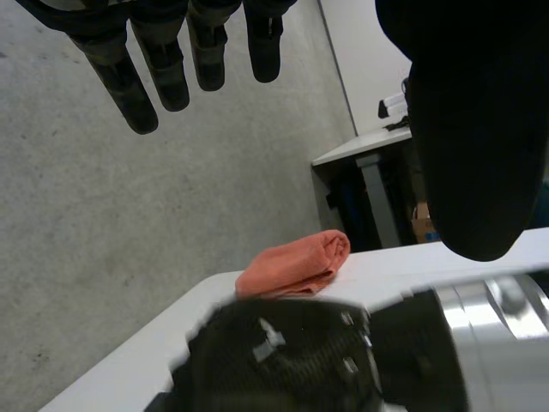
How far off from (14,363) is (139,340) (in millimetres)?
204

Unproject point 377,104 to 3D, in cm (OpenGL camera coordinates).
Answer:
(76.2, 78.5, -251.8)

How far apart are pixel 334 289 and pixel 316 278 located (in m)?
0.04

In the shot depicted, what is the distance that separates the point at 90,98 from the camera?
0.74 metres

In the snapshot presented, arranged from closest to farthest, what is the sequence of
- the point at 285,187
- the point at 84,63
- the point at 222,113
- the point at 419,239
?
1. the point at 84,63
2. the point at 222,113
3. the point at 285,187
4. the point at 419,239

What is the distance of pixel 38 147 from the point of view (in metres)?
0.63

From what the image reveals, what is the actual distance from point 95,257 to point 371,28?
242.2cm

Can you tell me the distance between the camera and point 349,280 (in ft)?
2.02

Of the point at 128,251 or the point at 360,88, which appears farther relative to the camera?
the point at 360,88

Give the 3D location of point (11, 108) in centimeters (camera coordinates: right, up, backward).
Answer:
(-47.7, 18.2, -60.4)

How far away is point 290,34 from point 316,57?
0.37 metres

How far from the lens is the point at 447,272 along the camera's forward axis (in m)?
0.53

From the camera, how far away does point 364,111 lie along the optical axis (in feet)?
8.45

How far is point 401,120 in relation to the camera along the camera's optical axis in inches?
81.80

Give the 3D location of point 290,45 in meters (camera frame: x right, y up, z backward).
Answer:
(0.083, 0.909, -1.859)

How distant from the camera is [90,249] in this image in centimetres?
67.8

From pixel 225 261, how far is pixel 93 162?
1.539 feet

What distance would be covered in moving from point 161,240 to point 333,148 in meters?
1.54

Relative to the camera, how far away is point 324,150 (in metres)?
1.99

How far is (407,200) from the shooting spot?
212.0 cm

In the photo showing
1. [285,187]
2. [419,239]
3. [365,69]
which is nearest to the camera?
[285,187]

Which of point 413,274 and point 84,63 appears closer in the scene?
point 413,274

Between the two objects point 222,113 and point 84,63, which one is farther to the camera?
point 222,113
